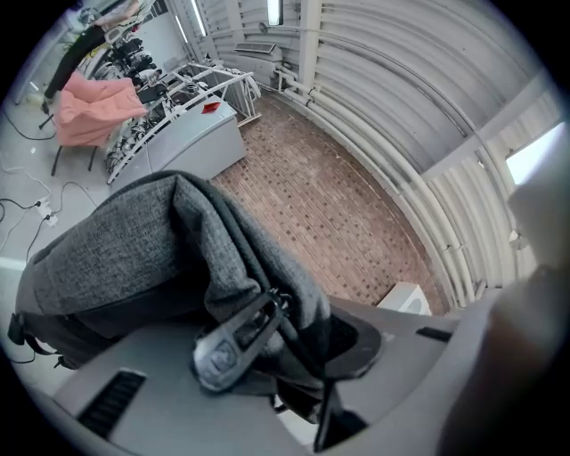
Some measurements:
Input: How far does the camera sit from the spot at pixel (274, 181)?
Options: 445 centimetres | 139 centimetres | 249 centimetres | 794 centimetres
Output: 139 centimetres
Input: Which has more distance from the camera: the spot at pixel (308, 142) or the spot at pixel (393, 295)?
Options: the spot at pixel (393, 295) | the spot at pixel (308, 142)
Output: the spot at pixel (308, 142)
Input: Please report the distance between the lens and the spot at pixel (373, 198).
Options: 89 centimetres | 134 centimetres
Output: 134 centimetres
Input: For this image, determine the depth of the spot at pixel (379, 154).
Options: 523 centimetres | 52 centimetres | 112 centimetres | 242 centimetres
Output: 112 centimetres
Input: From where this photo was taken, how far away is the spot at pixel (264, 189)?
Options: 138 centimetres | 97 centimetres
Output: 138 centimetres
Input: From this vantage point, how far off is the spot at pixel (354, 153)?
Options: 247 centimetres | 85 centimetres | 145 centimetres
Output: 145 centimetres
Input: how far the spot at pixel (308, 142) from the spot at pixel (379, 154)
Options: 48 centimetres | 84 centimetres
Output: 84 centimetres
